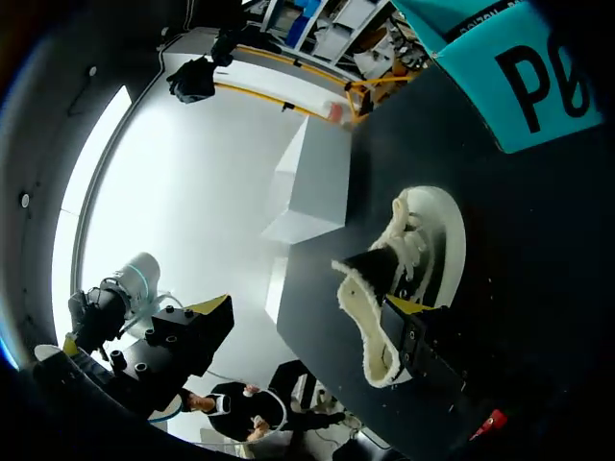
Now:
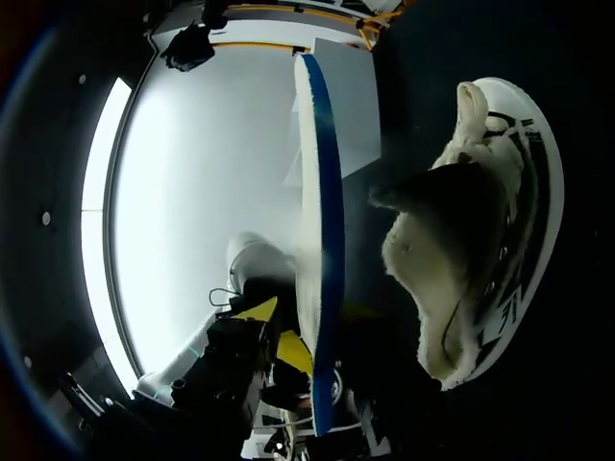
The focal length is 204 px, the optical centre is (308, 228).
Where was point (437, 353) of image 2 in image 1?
[378, 364]
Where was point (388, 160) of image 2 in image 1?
[348, 230]
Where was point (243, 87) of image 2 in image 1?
[231, 131]
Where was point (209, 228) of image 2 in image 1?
[178, 262]
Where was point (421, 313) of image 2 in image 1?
[362, 334]
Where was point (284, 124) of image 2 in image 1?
[262, 175]
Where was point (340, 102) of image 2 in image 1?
[319, 179]
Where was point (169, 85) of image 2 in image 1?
[168, 109]
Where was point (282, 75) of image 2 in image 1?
[269, 126]
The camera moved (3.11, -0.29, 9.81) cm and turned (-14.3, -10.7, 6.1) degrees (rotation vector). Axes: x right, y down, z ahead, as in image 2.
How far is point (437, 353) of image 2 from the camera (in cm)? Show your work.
Match in image 1: (378, 364)
Lens distortion: too large to triangulate
Depth ~ 13.3 cm
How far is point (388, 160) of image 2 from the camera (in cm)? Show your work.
Match in image 1: (348, 230)
Lens distortion: too large to triangulate
Depth ~ 30.9 cm
